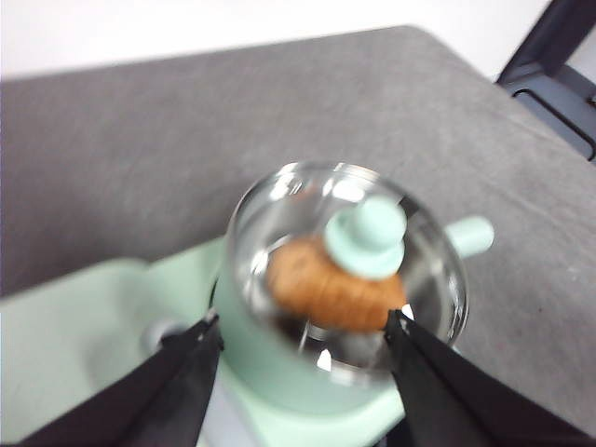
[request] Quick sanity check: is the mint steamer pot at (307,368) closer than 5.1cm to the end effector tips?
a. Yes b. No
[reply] b
